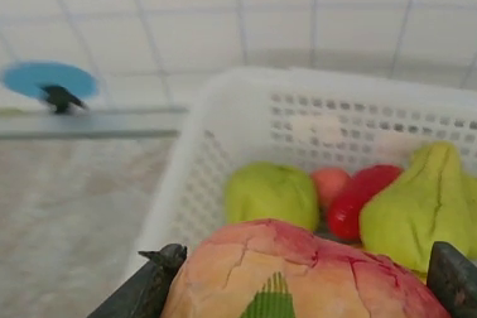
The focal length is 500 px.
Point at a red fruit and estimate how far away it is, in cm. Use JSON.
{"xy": [370, 181], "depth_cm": 36.1}
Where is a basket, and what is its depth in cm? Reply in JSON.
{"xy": [311, 120], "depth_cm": 38.3}
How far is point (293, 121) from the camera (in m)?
0.386
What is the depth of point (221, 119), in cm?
36.0
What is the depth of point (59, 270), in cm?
38.9
